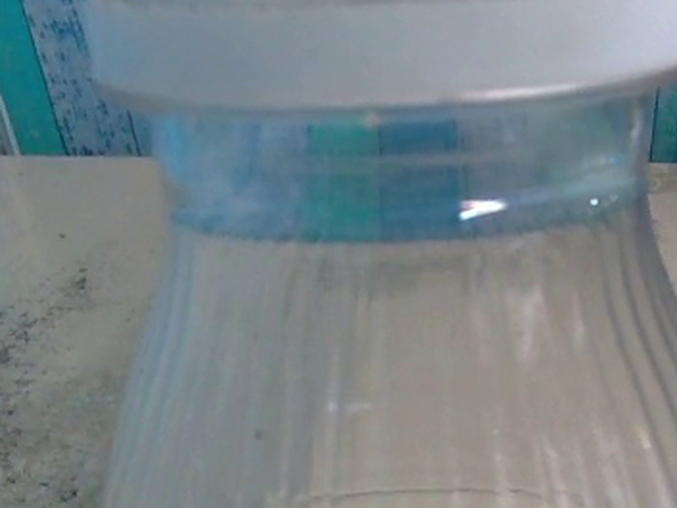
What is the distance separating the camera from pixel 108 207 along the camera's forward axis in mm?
585

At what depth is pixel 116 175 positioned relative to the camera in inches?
25.69

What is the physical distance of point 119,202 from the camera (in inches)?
23.31

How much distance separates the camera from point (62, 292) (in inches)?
18.02

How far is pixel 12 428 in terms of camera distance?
1.098 feet

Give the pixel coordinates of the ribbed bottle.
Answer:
[415,505]

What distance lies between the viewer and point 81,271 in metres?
0.48

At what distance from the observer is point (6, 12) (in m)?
0.74

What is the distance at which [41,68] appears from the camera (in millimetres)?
762
